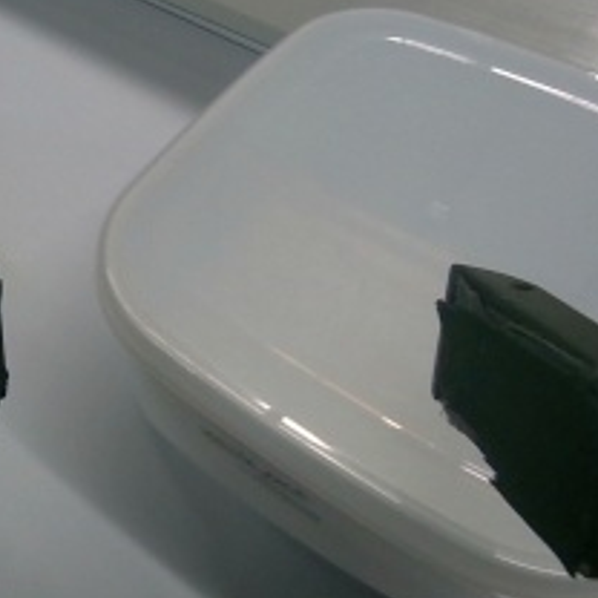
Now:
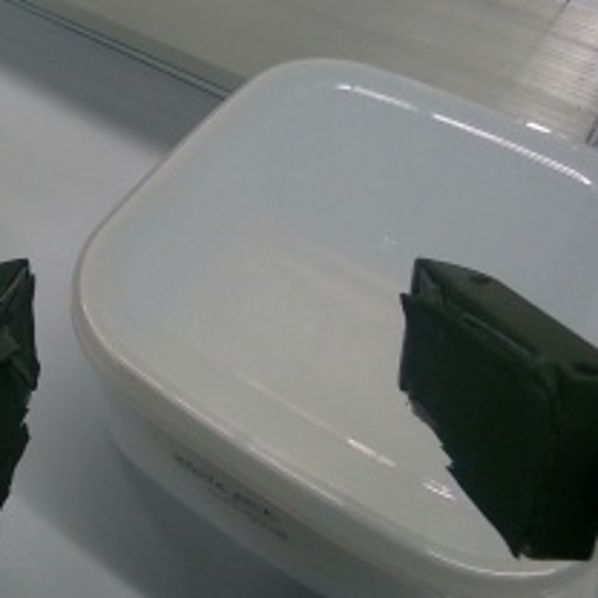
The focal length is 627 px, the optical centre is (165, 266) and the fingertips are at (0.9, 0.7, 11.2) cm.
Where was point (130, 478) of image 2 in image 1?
[158, 449]
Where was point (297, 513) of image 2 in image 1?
[329, 496]
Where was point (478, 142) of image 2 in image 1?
[543, 98]
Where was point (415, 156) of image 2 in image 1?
[471, 115]
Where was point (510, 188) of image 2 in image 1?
[577, 149]
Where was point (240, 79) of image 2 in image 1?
[275, 30]
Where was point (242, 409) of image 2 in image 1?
[277, 386]
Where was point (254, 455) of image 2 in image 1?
[286, 436]
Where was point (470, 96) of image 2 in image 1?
[535, 48]
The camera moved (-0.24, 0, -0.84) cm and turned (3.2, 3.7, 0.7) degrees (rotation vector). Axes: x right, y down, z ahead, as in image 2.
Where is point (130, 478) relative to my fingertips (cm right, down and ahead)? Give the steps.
In image 1: (158, 449)
Lens distortion: small, but the shift is too small to rely on once the turn is undone
Estimated depth ≈ 17.4 cm
Right of the camera = (x − centre x) × depth / focal length = (130 − 165) × 17.4 / 627 = -1.0 cm
Down from the camera = (y − centre y) × depth / focal length = (478 − 266) × 17.4 / 627 = 5.9 cm
Offset = (right, down, depth) − fingertips = (-1.0, 5.9, 17.4) − (0.9, 0.7, 11.2) = (-1.9, 5.2, 6.2) cm
Between the fingers? no
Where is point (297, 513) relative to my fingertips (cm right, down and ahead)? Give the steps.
In image 1: (329, 496)
Lens distortion: small
Corrected for the turn = (329, 496) rotated by (-3.2, -3.7, -0.7) degrees = (293, 531)
Parallax in y = 531 − 513 = 18 px
Pixels from centre = 531 − 266 = 265 px
Depth = (focal length × move down − pixels from centre × move ahead) / parallax = (627 × 0 − 265 × (-0.84)) / 18 = (0 − (-222.6)) / 18 = 222.6 / 18 = 12.4 cm
Right of the camera = (x − centre x) × depth / focal length = (297 − 165) × 12.4 / 627 = 2.6 cm
Down from the camera = (y − centre y) × depth / focal length = (513 − 266) × 12.4 / 627 = 4.9 cm
Offset = (right, down, depth) − fingertips = (2.6, 4.9, 12.4) − (0.9, 0.7, 11.2) = (1.7, 4.2, 1.2) cm
Between the fingers? no
